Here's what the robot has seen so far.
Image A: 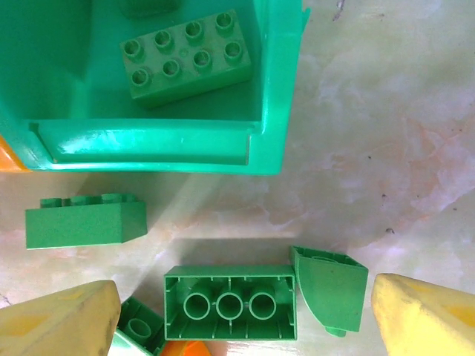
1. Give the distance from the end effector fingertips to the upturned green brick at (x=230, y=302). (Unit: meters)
0.059 m
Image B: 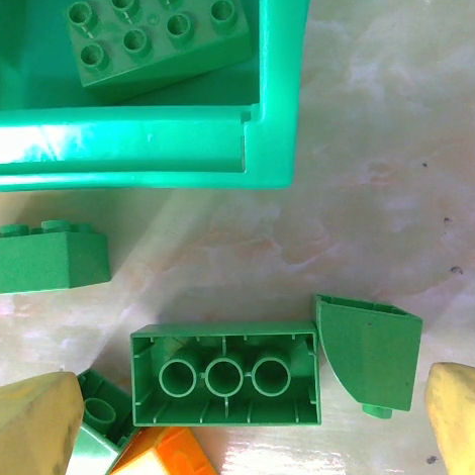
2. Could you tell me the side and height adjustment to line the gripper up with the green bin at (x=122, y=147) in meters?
Left by 0.040 m, then up by 0.045 m
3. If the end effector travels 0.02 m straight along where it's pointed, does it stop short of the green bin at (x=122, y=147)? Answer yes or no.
Yes
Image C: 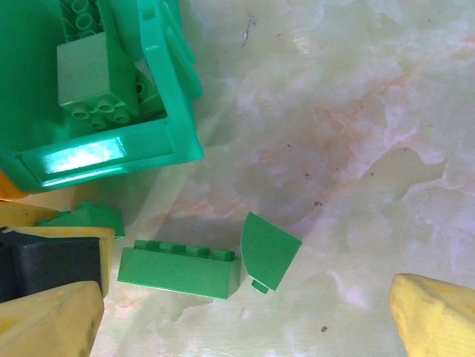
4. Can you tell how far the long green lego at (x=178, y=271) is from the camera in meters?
0.157 m
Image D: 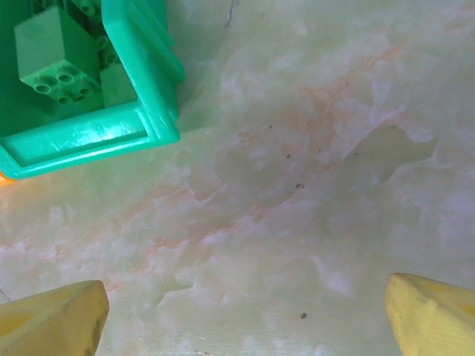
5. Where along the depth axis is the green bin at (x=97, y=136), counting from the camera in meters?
0.168 m
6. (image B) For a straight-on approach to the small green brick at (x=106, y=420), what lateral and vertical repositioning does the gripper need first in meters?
Left by 0.051 m, then down by 0.046 m
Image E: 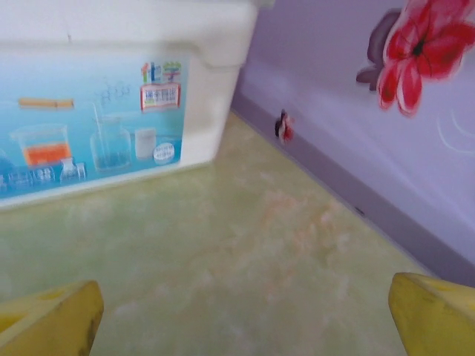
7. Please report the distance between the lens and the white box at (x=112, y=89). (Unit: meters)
0.184 m
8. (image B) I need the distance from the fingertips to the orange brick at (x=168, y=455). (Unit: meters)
0.059 m
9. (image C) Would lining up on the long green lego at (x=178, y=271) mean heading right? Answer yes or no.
No
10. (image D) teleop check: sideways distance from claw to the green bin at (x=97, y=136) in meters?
Left by 0.085 m
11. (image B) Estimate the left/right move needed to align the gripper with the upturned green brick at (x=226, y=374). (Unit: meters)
Left by 0.009 m
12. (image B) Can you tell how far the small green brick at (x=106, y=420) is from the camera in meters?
0.137 m
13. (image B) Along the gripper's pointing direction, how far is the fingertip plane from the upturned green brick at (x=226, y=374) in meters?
0.036 m
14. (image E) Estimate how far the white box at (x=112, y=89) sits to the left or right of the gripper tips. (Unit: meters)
Left by 0.083 m
